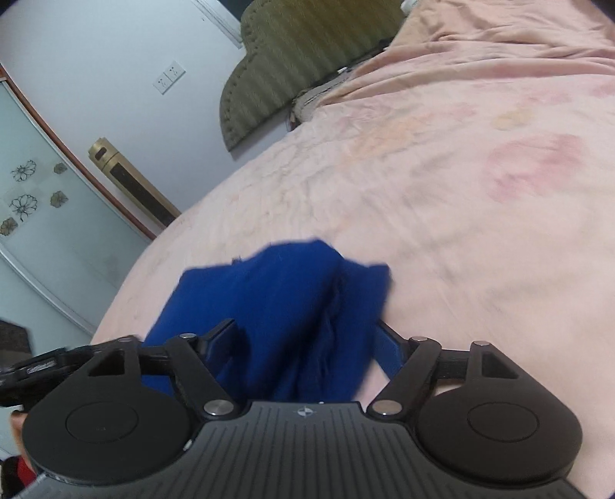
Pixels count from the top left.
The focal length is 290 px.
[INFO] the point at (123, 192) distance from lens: 46.8 inches
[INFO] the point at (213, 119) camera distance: 50.3 inches
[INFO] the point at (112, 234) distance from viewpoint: 52.7 inches
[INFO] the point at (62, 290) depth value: 35.4 inches
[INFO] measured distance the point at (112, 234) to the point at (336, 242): 61.7 inches
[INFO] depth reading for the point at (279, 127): 52.8 inches
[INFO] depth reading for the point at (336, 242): 8.7 inches
